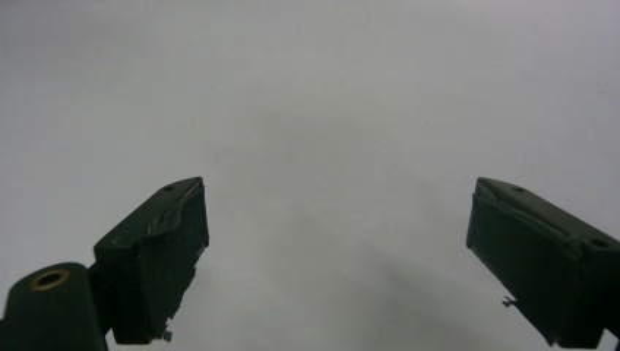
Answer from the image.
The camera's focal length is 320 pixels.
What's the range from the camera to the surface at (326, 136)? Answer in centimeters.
15.9

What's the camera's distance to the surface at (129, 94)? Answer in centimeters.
16.7

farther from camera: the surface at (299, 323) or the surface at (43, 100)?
surface at (43, 100)

